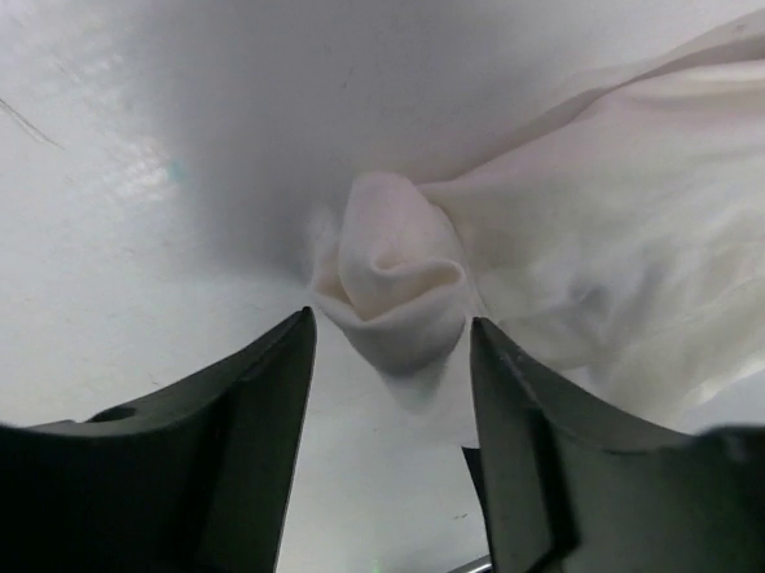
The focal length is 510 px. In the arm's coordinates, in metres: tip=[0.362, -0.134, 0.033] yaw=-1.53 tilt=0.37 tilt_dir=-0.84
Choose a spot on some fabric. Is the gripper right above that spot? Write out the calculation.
Fabric: at (642, 246)
Spot straight below the gripper: (392, 325)
Error right in the image ≈ 0.093 m
Error up in the image ≈ 0.002 m
Image right, in the arm's axes = (cos(yaw), sin(yaw)) = (cos(-1.53), sin(-1.53)) = (0.041, -0.999)
Image up, in the arm's axes = (-sin(yaw), cos(yaw)) = (0.999, 0.041)
Move = error right × image right + error up × image up = 0.093 × (0.041, -0.999) + 0.002 × (0.999, 0.041) = (0.006, -0.093) m
Target = tip + move = (0.362, -0.134) + (0.006, -0.093) = (0.368, -0.227) m
Distance to move = √(0.006² + (-0.093)²) = 0.093 m
Lined up (within 0.02 m)? 0.093 ≥ 0.02, so no
